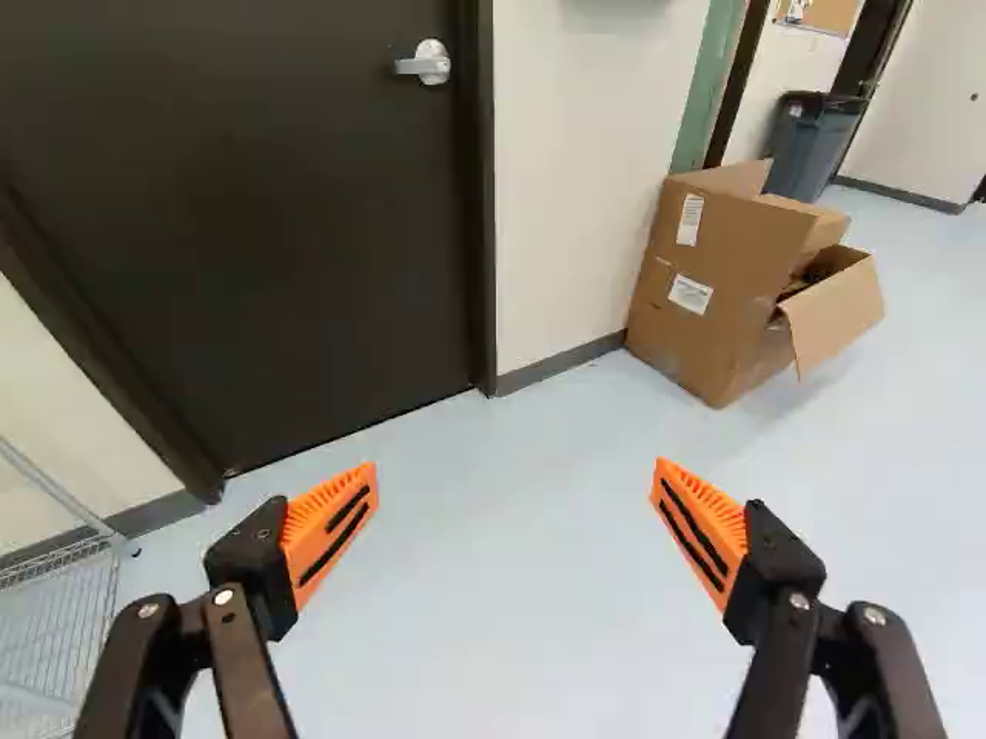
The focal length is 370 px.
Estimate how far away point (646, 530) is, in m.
1.014
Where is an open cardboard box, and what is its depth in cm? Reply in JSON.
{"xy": [715, 285], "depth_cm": 117.8}
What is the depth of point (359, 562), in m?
0.946
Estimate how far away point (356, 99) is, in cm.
78.3
